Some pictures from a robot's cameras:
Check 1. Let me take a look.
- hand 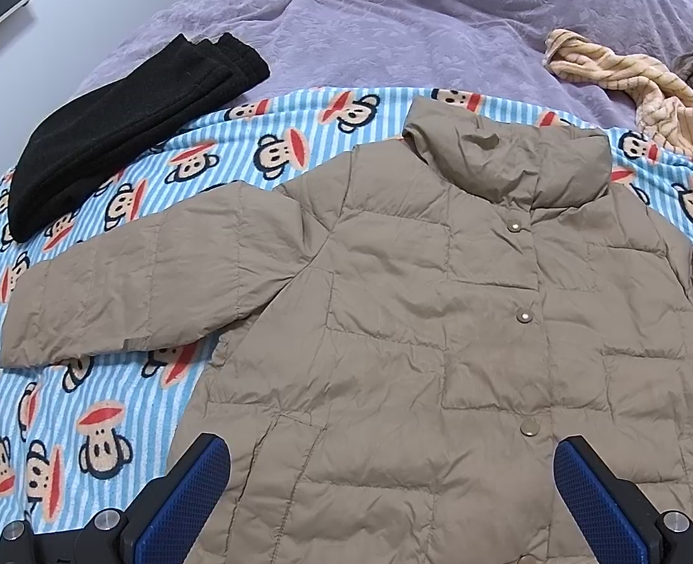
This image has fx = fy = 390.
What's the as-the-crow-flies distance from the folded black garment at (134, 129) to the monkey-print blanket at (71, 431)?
0.412 m

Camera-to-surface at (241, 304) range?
0.330 m

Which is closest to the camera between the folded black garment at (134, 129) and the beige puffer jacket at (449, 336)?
the beige puffer jacket

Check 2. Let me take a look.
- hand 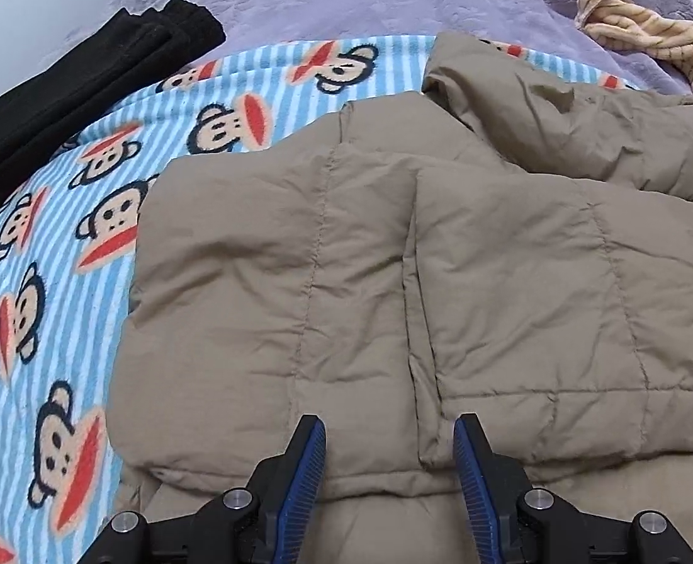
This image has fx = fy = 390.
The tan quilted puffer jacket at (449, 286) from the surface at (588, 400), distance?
0.073 m

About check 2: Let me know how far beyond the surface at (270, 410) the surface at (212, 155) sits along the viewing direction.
0.060 m

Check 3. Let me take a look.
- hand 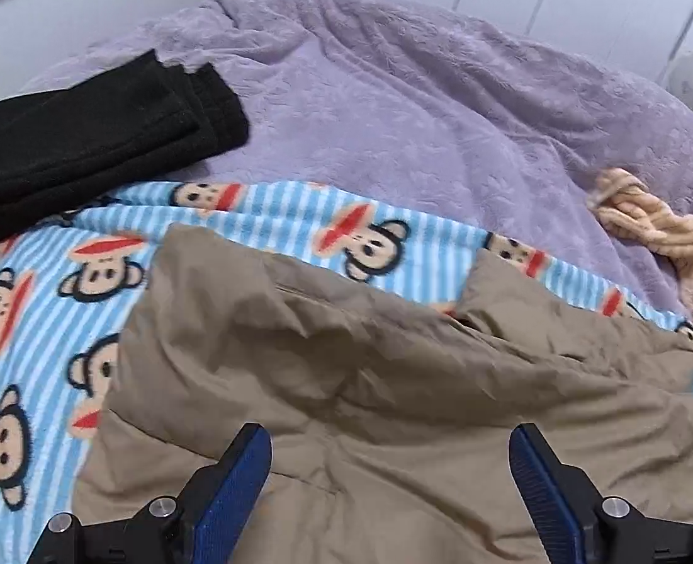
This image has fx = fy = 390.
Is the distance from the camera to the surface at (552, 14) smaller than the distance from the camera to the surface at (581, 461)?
no

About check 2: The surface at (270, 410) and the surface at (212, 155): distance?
0.140 m

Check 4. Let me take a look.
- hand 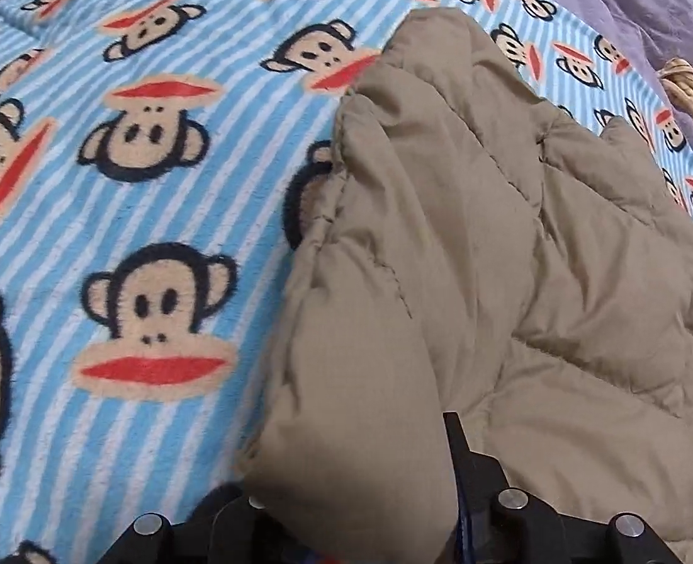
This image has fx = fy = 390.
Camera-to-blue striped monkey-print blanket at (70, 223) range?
0.156 m

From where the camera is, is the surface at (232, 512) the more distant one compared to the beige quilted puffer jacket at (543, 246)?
no

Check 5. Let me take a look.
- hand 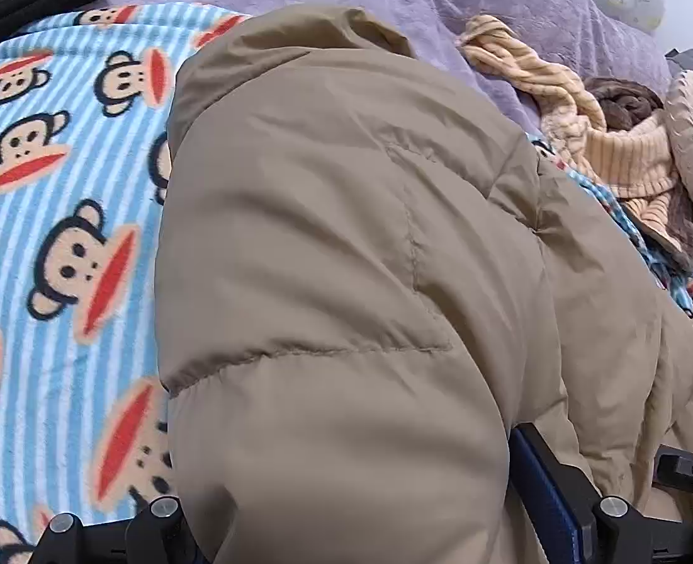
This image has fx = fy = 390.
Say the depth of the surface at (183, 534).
0.070 m

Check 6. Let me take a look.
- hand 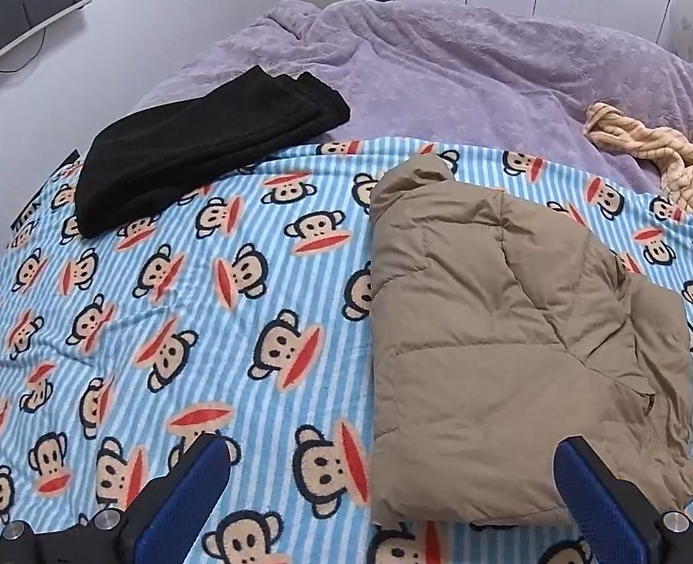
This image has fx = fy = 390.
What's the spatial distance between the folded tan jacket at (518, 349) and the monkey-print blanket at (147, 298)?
0.414 m

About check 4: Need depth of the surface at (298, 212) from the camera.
0.191 m

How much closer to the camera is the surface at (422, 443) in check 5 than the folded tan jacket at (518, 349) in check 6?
0.185 m

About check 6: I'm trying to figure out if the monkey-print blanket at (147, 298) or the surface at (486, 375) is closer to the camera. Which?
the surface at (486, 375)

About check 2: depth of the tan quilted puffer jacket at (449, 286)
0.153 m

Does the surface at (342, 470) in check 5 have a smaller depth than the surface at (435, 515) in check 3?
yes

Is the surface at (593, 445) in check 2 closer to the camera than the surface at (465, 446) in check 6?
yes

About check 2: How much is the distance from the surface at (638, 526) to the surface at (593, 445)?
0.074 m

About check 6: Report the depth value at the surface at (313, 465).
0.310 m

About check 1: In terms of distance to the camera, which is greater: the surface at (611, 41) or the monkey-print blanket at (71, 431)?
the surface at (611, 41)

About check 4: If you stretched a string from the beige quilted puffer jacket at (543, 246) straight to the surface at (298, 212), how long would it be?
0.117 m

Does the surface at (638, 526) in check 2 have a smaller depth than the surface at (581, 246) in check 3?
yes

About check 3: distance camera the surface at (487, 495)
0.171 m

